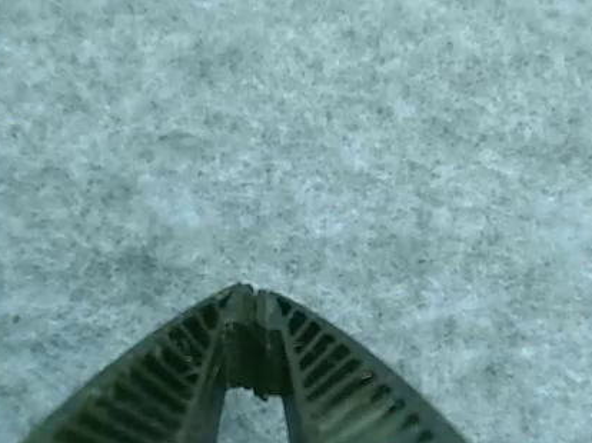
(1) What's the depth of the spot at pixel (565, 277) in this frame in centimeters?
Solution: About 14.9 cm.
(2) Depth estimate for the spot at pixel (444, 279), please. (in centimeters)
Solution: About 14.4 cm.
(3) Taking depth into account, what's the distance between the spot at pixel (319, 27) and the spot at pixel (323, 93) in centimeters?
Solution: About 1.6 cm.
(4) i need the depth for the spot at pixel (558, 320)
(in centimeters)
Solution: About 14.8 cm.
